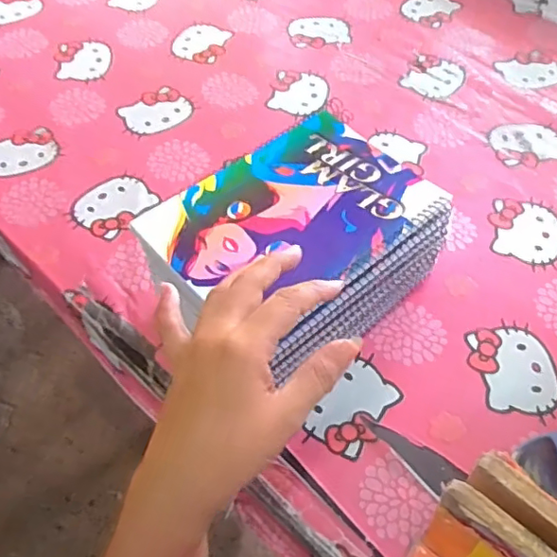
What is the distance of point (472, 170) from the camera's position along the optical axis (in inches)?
24.02

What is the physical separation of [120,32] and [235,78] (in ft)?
0.62

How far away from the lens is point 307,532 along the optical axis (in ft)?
1.31

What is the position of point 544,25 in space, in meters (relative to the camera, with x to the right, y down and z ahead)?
(0.362, -0.341, 0.771)

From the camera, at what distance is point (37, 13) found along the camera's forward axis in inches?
33.59

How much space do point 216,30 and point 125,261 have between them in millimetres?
395

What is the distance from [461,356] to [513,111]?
1.115ft

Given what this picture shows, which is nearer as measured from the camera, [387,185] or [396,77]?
[387,185]

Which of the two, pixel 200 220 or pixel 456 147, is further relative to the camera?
pixel 456 147

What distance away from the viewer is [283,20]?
810 mm

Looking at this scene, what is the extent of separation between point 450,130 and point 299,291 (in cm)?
42.8

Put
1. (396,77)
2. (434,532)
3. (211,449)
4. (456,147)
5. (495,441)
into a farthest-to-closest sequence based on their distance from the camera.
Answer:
(396,77) → (456,147) → (495,441) → (434,532) → (211,449)

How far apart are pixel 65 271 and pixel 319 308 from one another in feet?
0.89

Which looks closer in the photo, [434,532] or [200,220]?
[434,532]

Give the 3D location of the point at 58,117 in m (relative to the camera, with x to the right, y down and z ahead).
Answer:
(-0.244, -0.179, 0.705)

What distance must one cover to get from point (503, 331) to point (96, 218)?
405 mm

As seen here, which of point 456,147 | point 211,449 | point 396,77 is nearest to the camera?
point 211,449

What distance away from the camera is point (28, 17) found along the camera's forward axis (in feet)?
2.80

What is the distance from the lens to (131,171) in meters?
0.65

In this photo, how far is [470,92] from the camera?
0.69m

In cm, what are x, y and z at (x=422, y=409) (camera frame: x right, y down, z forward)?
(11.7, 10.6, 45.1)

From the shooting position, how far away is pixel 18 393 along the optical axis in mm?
1464

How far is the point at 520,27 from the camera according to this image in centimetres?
76.9
